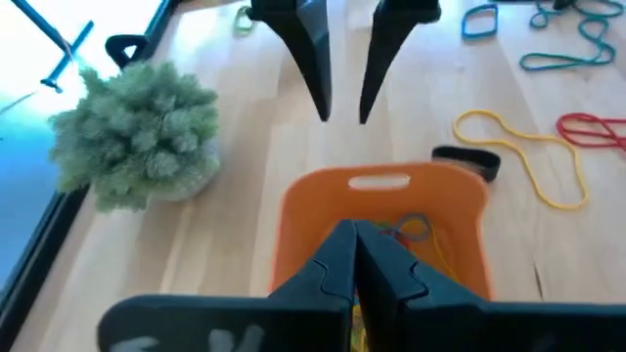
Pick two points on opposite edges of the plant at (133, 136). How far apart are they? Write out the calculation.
Actual size ≈ 13.2 cm
Opposite edges: (129, 64), (137, 209)
Size in the image = √((137 - 129)² + (209 - 64)²) = 145 px
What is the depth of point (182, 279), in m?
0.306
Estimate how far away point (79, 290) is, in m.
0.324
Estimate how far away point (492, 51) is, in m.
0.379
